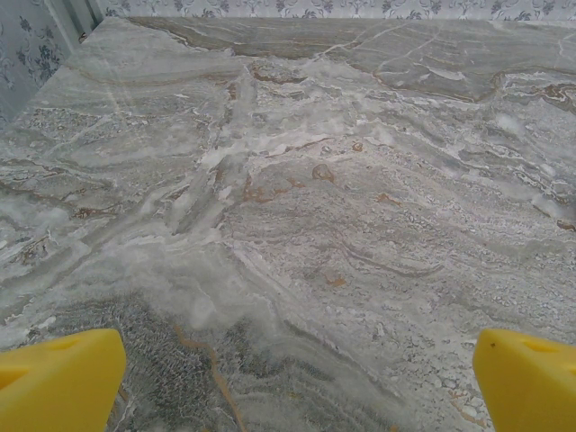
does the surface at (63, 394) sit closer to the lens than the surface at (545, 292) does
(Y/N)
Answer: Y
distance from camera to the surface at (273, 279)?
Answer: Estimated at 177 mm.
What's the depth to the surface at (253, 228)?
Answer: Its depth is about 197 mm.
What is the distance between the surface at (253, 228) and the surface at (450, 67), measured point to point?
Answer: Straight line: 225 mm.
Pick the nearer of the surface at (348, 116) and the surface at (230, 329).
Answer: The surface at (230, 329) sits closer.
